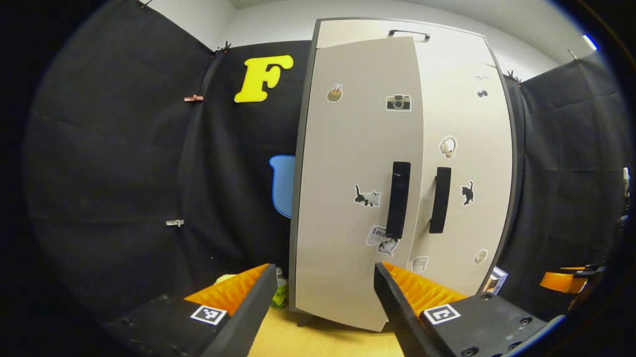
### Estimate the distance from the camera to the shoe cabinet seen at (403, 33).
15.0 inches.

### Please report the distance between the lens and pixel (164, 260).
30.4 inches.

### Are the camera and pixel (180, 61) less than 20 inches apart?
No.

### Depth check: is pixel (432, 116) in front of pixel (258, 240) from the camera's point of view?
Yes.

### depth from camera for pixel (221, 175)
35.5 inches.

